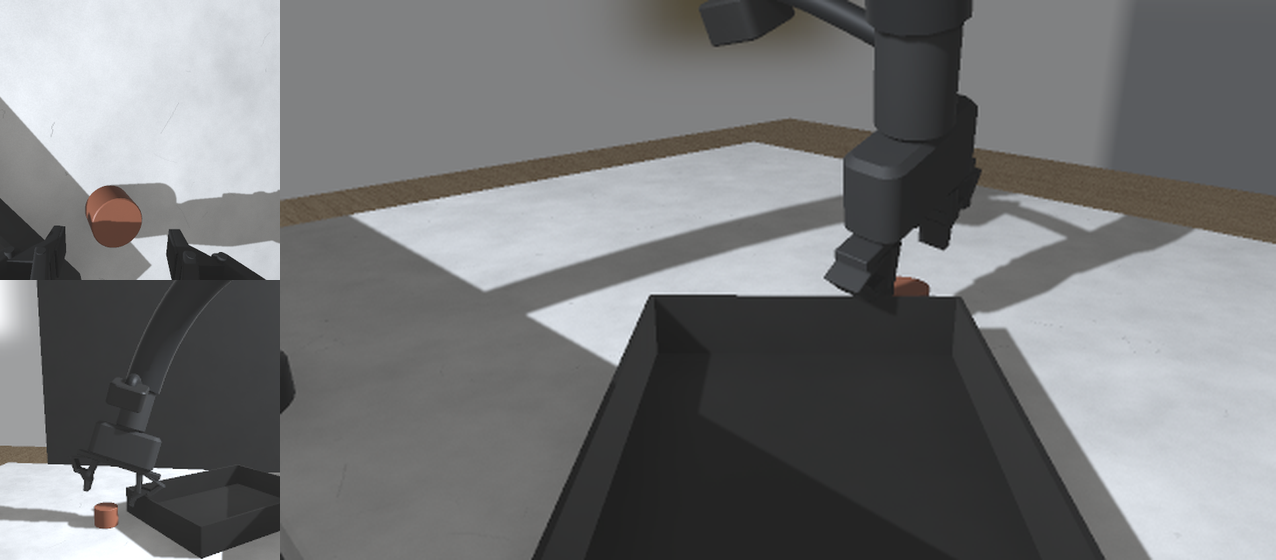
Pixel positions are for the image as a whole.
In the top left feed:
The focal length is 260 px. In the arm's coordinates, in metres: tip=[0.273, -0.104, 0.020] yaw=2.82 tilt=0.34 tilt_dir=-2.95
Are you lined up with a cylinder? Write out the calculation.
Cylinder: at (113, 216)
Where the gripper would land: (111, 231)
Gap right in the picture ≈ 0.001 m
Gap up in the picture ≈ 0.010 m
Picture right, in the arm's axes = (cos(yaw), sin(yaw)) = (cos(2.82), sin(2.82)) = (-0.949, 0.316)
Picture up, in the arm's axes = (-sin(yaw), cos(yaw)) = (-0.316, -0.949)
Move = gap right × picture right + gap up × picture up = 0.001 × (-0.949, 0.316) + 0.010 × (-0.316, -0.949) = (-0.004, -0.009) m
New position = tip + move = (0.273, -0.104) + (-0.004, -0.009) = (0.269, -0.113) m
Distance to move = √((-0.004)² + (-0.009)²) = 0.010 m
Lined up (within 0.02 m)? 0.010 < 0.02, so yes
